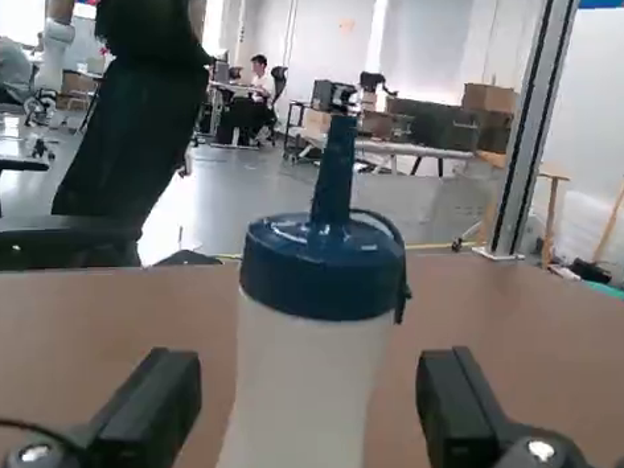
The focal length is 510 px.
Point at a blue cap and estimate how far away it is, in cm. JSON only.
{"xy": [321, 263], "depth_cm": 14.7}
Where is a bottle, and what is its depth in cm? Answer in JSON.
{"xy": [303, 403], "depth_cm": 15.5}
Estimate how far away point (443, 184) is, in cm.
274.3
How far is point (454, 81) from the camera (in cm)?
496.4
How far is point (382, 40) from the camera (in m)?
5.894
